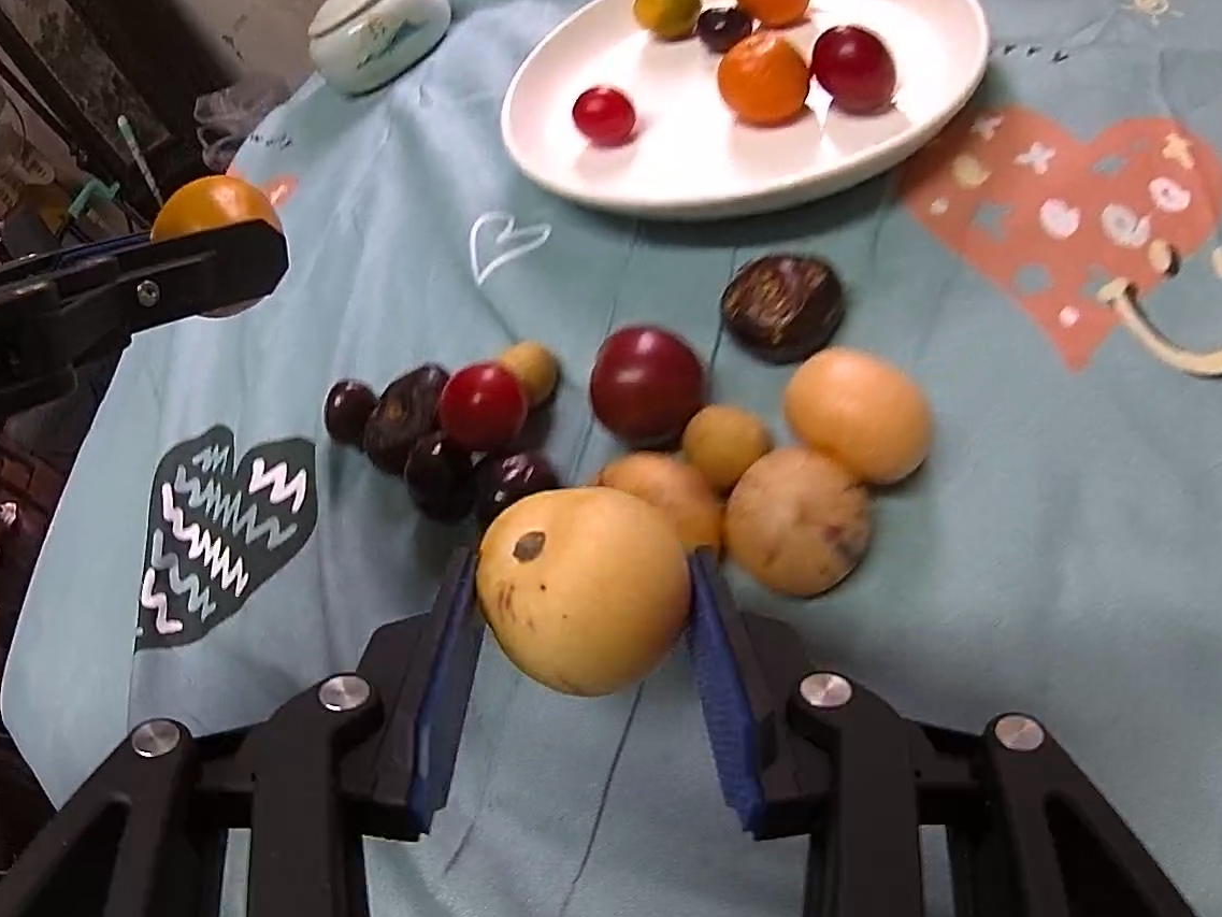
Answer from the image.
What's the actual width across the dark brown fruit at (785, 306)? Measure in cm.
4.2 centimeters
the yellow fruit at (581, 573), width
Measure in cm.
3.4 centimeters
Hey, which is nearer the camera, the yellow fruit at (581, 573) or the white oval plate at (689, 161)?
the yellow fruit
